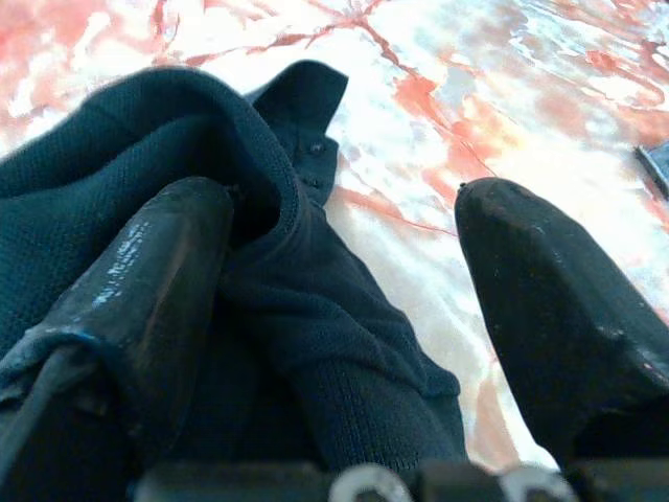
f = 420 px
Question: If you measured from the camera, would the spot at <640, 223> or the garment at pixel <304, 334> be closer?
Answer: The garment at pixel <304, 334>

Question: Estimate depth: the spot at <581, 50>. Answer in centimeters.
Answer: 49.8cm

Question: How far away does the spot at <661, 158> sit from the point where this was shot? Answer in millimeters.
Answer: 377mm

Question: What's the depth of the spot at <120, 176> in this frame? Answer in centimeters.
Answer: 9.0cm

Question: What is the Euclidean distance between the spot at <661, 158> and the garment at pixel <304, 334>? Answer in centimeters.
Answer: 42.1cm

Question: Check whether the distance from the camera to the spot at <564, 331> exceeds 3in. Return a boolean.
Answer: False

